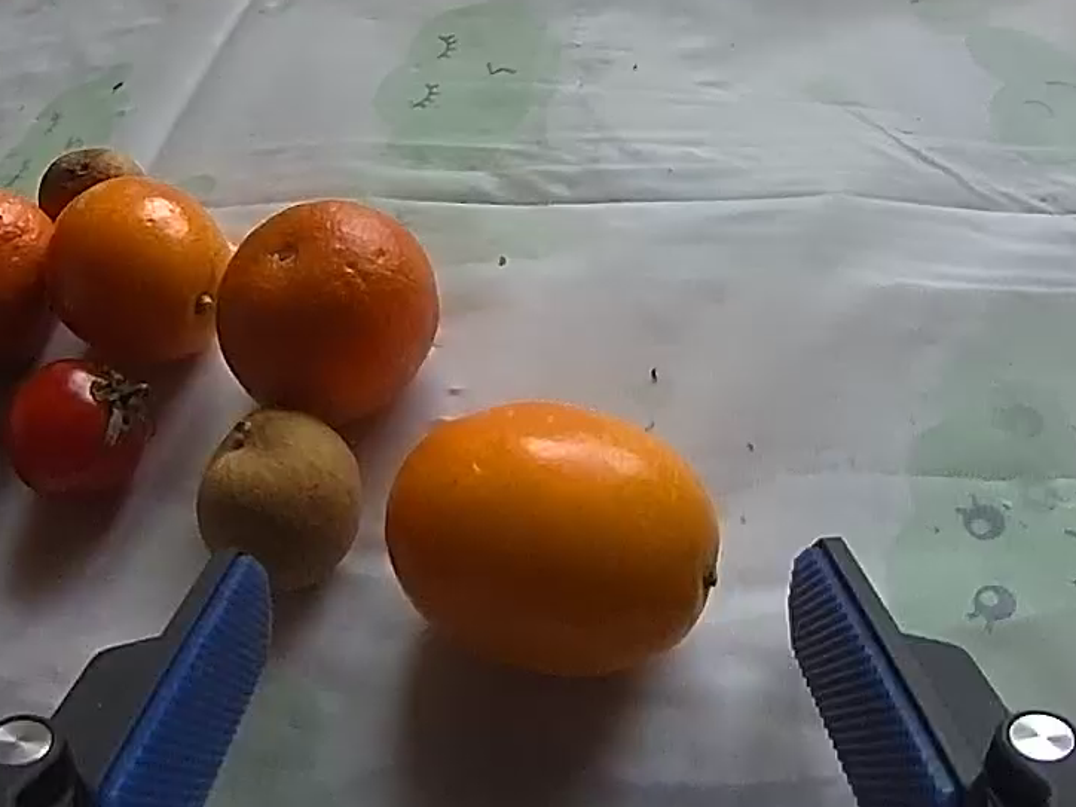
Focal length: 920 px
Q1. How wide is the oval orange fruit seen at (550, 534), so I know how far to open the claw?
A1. 4.4 cm

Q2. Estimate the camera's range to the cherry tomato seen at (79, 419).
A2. 14.8 cm

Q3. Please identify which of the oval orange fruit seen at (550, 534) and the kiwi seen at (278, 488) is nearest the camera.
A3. the oval orange fruit

